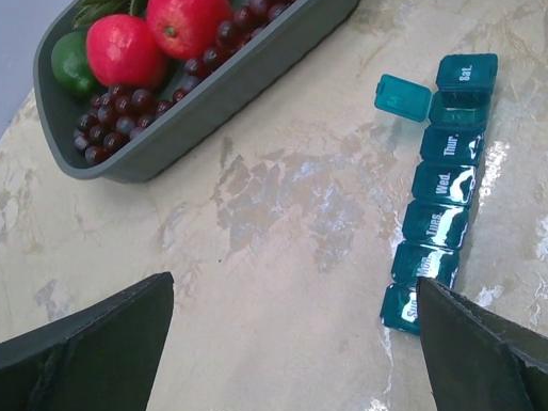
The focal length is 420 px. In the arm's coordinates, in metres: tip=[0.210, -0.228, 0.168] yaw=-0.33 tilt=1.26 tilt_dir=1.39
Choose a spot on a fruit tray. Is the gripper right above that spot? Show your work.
Fruit tray: pixel (270, 54)
Going straight down, the gripper lands at: (389, 326)
Error right in the picture ≈ -0.080 m
Error up in the picture ≈ 0.225 m
Picture right, in the arm's axes = (cos(yaw), sin(yaw)) = (cos(-0.33), sin(-0.33)) = (0.946, -0.324)
Picture up, in the arm's axes = (-sin(yaw), cos(yaw)) = (0.324, 0.946)
Move = error right * picture right + error up * picture up = -0.080 * (0.946, -0.324) + 0.225 * (0.324, 0.946) = (-0.003, 0.239) m
Goal = tip + move = (0.210, -0.228) + (-0.003, 0.239) = (0.207, 0.011) m
Distance to move = sqrt((-0.003)^2 + 0.239^2) = 0.239 m
Lined up (within 0.02 m)? 0.239 >= 0.02, so no
